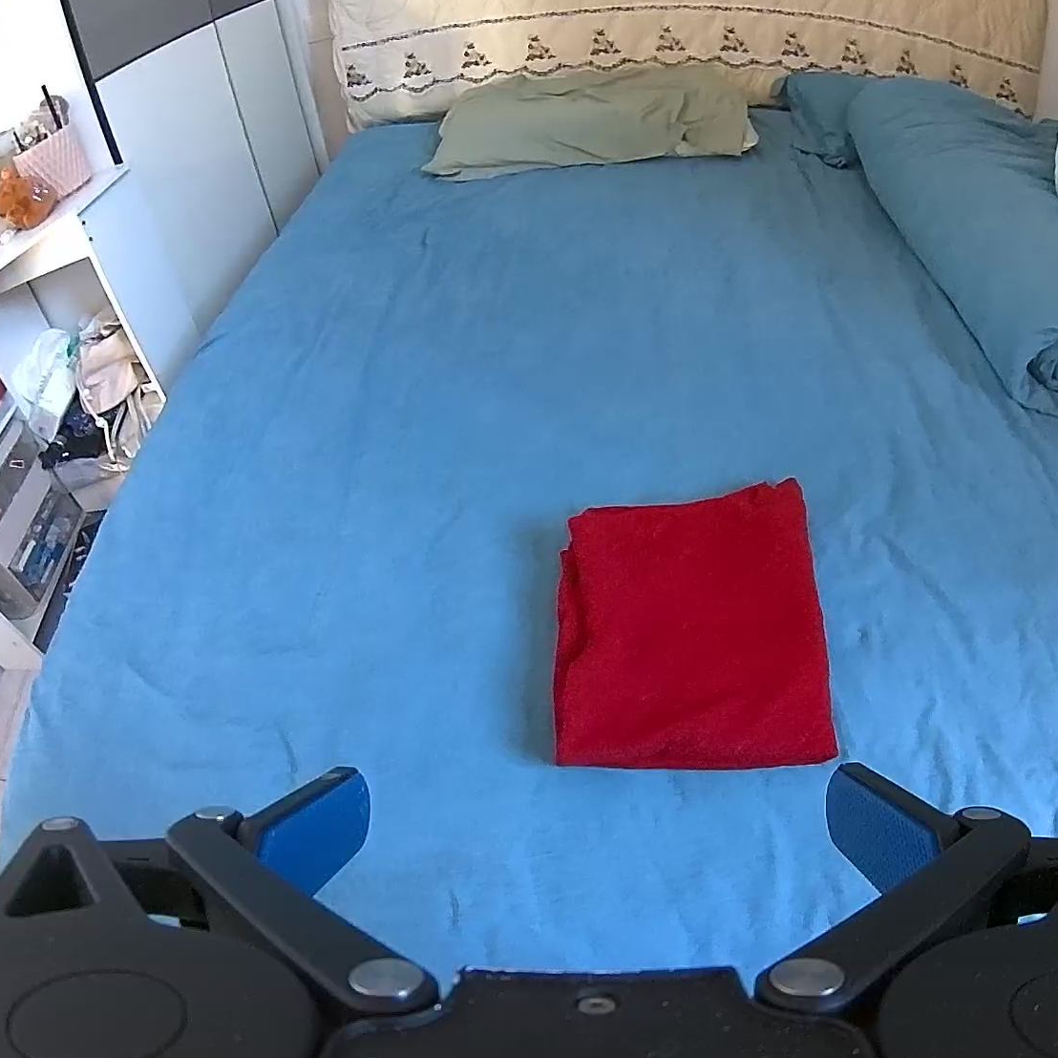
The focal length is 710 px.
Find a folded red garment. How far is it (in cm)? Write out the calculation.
Pixel: (692, 632)
Edge pixels: (555, 646), (824, 619)
Size in pixels = sqrt((824 - 555)**2 + (646 - 619)**2) = 270 px
Physical size ~ 23.3 cm
Distance from the camera = focal length * physical size / size in pixels = 710 * 23.3 / 270 = 61.3 cm
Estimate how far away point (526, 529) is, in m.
0.677
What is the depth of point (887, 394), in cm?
75.7
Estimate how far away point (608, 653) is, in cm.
59.0
